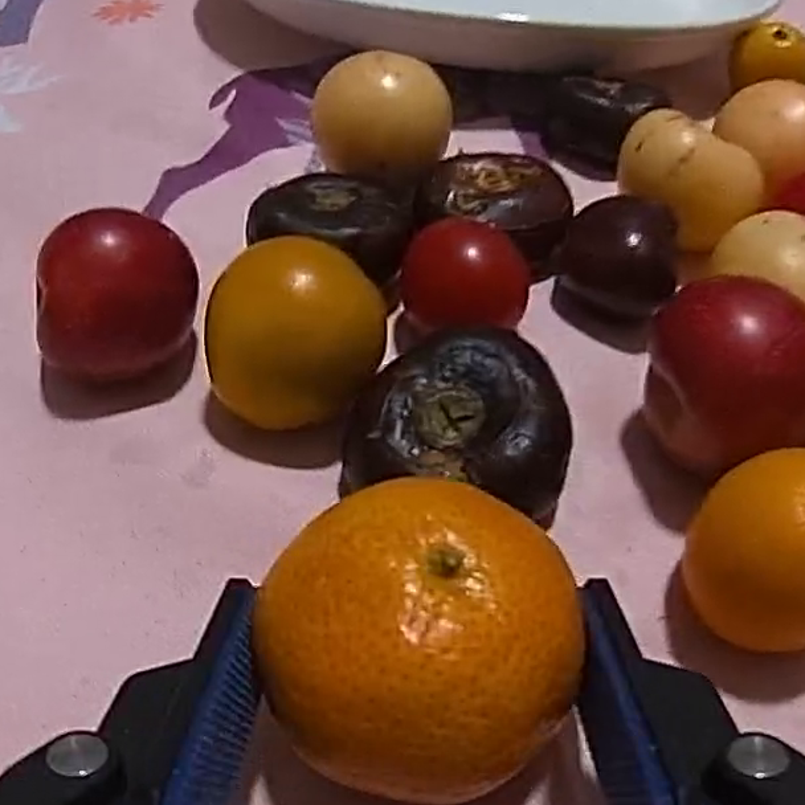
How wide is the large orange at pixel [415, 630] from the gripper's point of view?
About 1.7 in
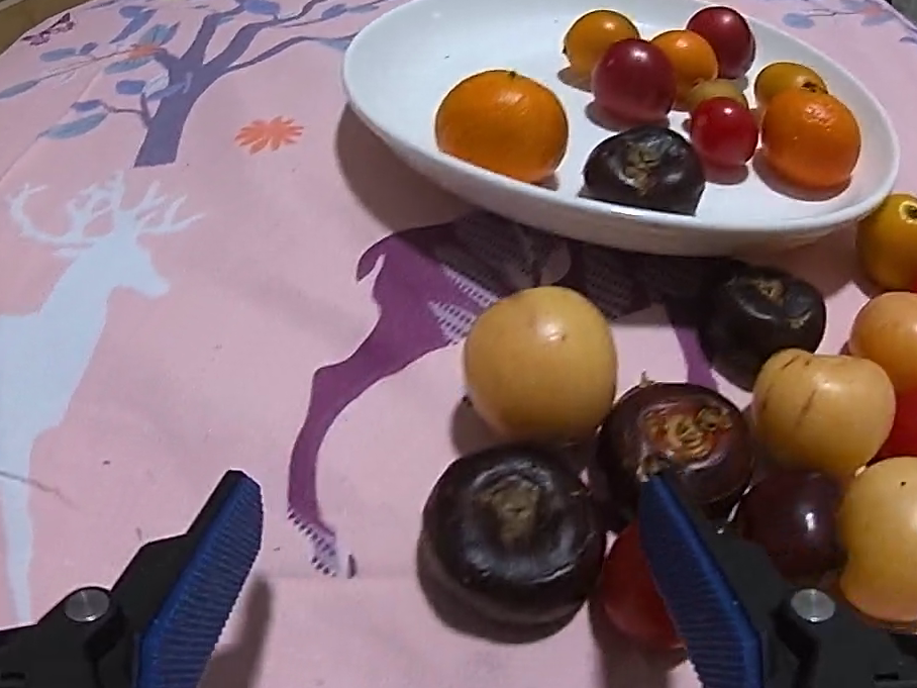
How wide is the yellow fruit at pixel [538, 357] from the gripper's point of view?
About 1.5 in
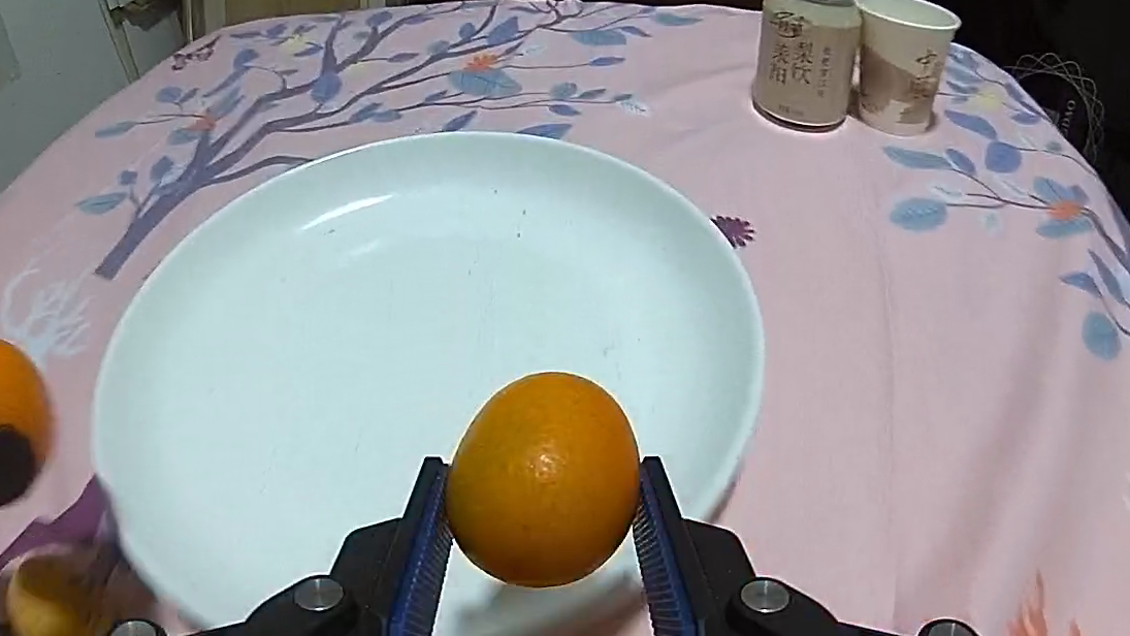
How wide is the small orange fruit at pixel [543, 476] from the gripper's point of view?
About 1.3 in
